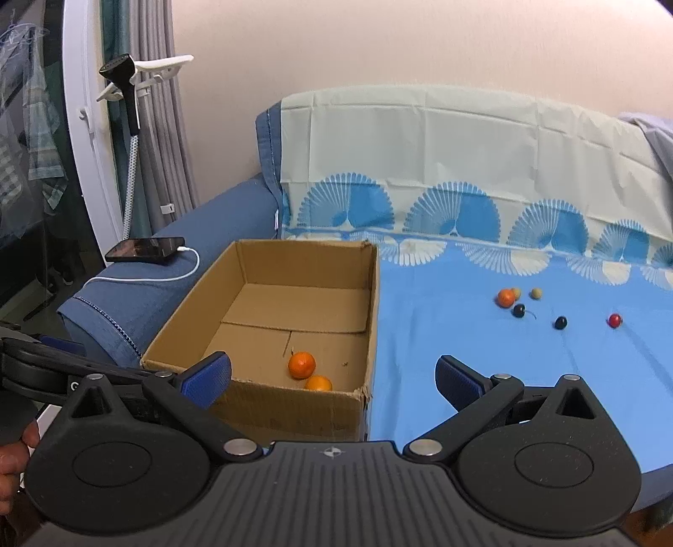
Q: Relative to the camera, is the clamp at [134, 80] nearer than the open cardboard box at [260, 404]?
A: No.
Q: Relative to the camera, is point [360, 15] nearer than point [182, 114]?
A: Yes.
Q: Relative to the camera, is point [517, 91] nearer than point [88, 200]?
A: Yes.
